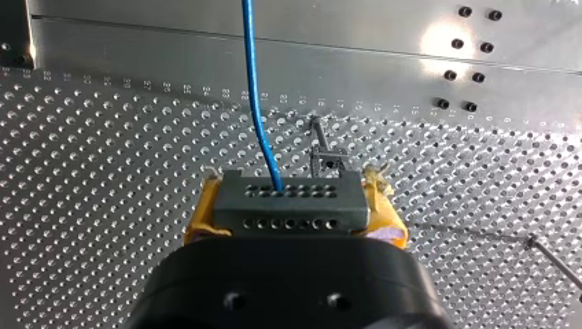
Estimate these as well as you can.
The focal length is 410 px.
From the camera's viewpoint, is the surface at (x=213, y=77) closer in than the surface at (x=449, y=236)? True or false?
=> true
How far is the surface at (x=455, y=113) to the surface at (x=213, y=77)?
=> ~25.7 cm
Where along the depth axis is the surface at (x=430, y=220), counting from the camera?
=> ~49.1 cm
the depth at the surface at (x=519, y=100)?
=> ~43.9 cm
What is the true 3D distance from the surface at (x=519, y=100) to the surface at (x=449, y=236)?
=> ~17.2 cm
